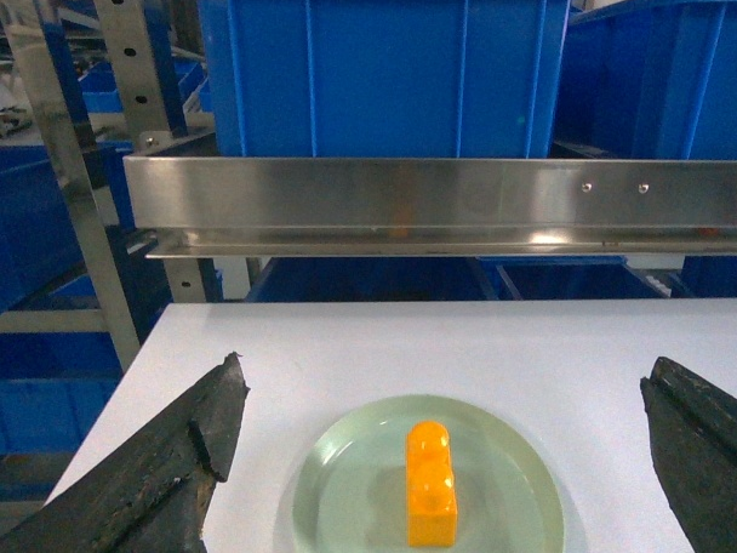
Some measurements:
The approach depth from the fingertips to the yellow block located at 432,486 is about 11.5 cm.
To line up on the yellow block located at 432,486, the camera view shows the gripper should go down.
